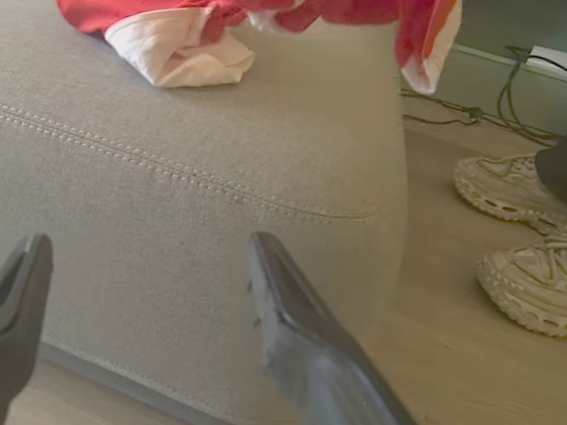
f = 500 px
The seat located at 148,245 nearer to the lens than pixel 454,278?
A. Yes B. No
A. Yes
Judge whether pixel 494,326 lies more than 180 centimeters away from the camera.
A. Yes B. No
B. No
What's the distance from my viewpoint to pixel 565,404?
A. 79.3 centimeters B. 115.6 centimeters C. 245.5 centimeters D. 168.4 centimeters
A. 79.3 centimeters
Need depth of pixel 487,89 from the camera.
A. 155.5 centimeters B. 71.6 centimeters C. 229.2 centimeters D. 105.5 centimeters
A. 155.5 centimeters
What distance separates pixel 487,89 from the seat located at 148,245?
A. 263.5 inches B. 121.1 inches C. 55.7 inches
C. 55.7 inches
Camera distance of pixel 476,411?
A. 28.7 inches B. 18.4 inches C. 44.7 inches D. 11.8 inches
A. 28.7 inches
